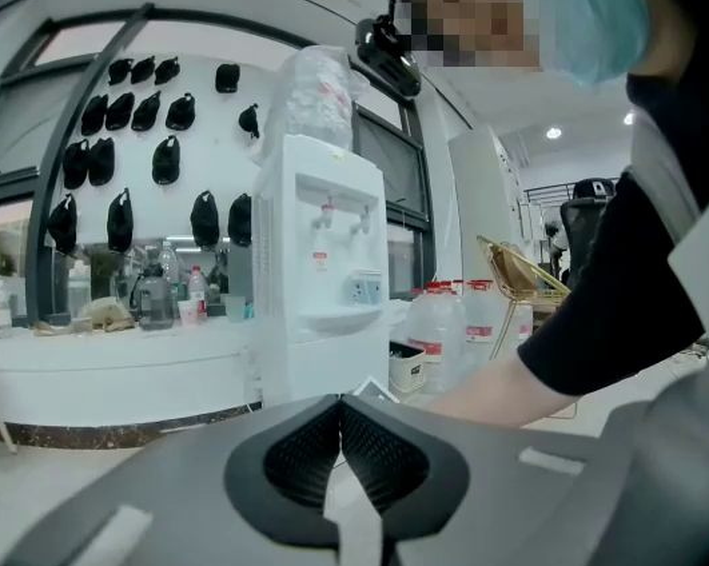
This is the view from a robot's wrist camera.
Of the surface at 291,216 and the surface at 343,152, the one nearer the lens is the surface at 291,216.
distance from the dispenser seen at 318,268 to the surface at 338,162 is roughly 25.6 cm
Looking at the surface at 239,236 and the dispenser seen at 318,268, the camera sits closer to the dispenser seen at 318,268.
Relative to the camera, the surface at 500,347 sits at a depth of 97.8 cm.
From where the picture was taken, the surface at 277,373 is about 40.7 cm away.
